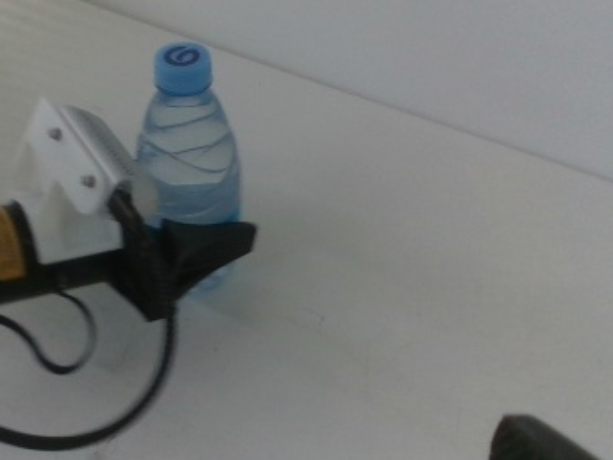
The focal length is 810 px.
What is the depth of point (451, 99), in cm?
64.2
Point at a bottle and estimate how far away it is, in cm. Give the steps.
Location: (184, 151)
Edges: (168, 44), (198, 223)
Size in the image = √((198 − 168)² + (223 − 44)²) = 181 px
Real size ≈ 10.4 cm
Distance = focal length × real size ÷ size in the image = 810 × 10.4 ÷ 181 = 46.5 cm
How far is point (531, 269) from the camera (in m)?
0.55
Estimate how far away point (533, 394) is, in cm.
49.3
